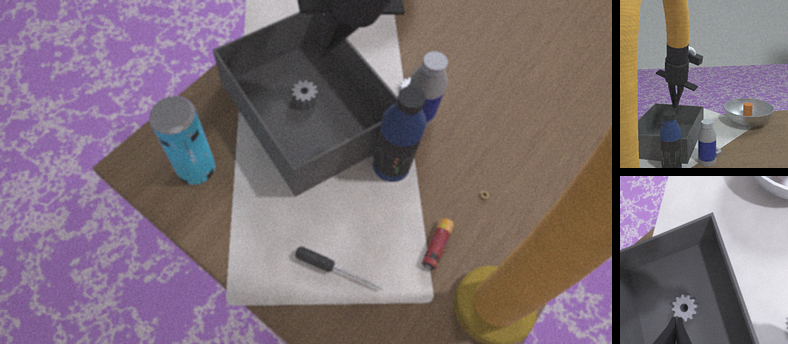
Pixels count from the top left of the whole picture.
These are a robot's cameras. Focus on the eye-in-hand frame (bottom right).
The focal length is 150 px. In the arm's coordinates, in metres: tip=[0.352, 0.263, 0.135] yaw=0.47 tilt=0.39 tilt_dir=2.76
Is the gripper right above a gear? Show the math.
Gear: pixel (681, 308)
Spot straight below the gripper: (701, 314)
Error right in the image: about -0.028 m
Error up in the image: about 0.010 m
Image right, in the arm's axes = (cos(yaw), sin(yaw)) = (cos(0.47), sin(0.47)) = (0.892, 0.453)
Image up, in the arm's axes = (-sin(yaw), cos(yaw)) = (-0.453, 0.892)
Move = error right * image right + error up * image up = -0.028 * (0.892, 0.453) + 0.010 * (-0.453, 0.892) = (-0.030, -0.004) m
Target = tip + move = (0.352, 0.263) + (-0.030, -0.004) = (0.322, 0.259) m
Distance to move = sqrt((-0.030)^2 + (-0.004)^2) = 0.030 m
Lined up (within 0.02 m)? 0.030 >= 0.02, so no
